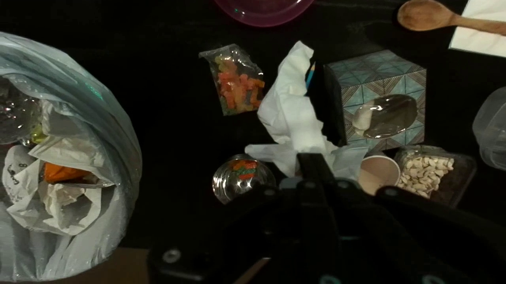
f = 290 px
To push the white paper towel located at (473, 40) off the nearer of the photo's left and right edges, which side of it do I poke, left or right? left
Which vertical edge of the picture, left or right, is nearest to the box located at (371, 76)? right
